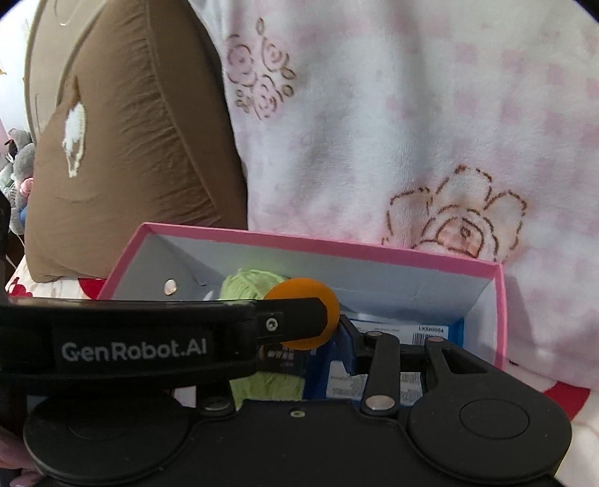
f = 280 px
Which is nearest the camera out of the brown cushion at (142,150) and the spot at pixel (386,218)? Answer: the spot at pixel (386,218)
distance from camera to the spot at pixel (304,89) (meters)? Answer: 0.132 meters
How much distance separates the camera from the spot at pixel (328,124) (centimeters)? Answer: 14.1 centimeters
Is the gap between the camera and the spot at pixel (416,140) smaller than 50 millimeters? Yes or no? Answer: no
